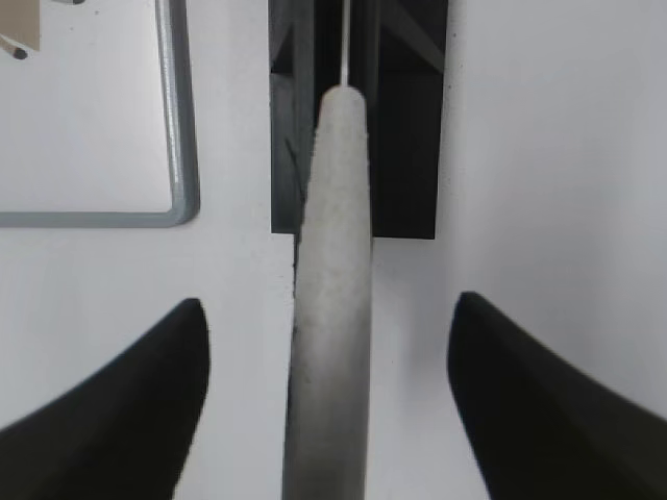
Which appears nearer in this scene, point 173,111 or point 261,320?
point 173,111

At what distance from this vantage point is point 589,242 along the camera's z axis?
244mm

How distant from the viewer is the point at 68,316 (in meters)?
0.27

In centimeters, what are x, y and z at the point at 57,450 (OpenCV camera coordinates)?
(-3.5, 2.8, 6.5)

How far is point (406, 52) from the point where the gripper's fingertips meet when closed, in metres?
0.10

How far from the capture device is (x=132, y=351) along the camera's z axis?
92mm

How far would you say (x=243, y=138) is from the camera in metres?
0.24

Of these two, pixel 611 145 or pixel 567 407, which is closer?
pixel 567 407

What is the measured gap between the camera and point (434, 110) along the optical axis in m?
0.23

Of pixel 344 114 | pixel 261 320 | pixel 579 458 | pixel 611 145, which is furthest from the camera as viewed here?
pixel 261 320

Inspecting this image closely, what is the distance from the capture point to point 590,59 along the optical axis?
8.95 inches

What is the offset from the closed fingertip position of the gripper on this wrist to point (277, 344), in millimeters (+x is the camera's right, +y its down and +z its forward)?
(-29, 34, 145)

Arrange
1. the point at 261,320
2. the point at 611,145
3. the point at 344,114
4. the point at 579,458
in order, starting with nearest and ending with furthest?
the point at 579,458 < the point at 344,114 < the point at 611,145 < the point at 261,320

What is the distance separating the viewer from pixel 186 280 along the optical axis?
262mm

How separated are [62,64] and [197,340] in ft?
0.62

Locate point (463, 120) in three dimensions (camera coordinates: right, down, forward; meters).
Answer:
(0.059, -0.051, 0.236)

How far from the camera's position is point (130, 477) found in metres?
0.08

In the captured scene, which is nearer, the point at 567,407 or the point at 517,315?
the point at 567,407

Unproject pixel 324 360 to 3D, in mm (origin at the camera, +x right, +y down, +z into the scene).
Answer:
(-2, 27, 106)

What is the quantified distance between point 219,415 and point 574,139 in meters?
0.23

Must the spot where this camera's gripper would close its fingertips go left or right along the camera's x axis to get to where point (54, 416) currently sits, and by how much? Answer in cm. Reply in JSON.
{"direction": "left", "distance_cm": 3.9}

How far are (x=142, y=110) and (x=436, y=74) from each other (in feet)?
0.44

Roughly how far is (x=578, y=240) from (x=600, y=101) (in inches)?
2.51

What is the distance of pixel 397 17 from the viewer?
0.14 m

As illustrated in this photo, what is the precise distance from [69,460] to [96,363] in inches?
9.34

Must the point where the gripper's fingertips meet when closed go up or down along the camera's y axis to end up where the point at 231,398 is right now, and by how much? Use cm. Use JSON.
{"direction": "down", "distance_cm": 6.4}

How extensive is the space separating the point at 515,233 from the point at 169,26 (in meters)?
0.19
